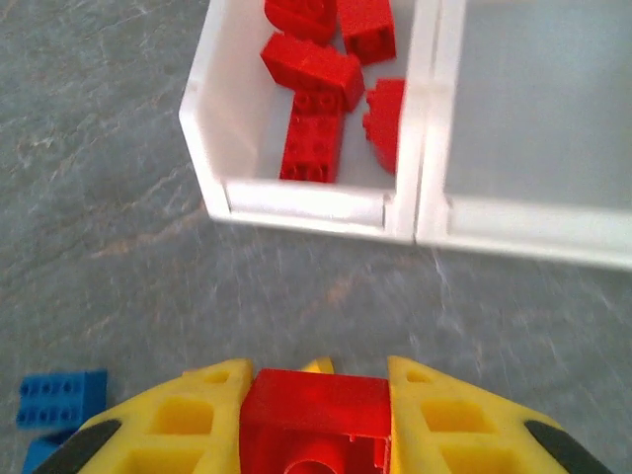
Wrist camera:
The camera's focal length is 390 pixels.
more remote of the red lego at pixel <316, 409> and the spot at <539, 392>	the spot at <539, 392>
the spot at <488, 360> range from camera	0.21 metres
camera range to the spot at <594, 190>	0.21 metres
distance between the spot at <431, 145> and the spot at <594, 190>	0.12 metres
distance camera to the spot at <431, 145>	0.16 metres
closer to viewer the spot at <396, 310> vs the spot at <185, 237>	the spot at <396, 310>
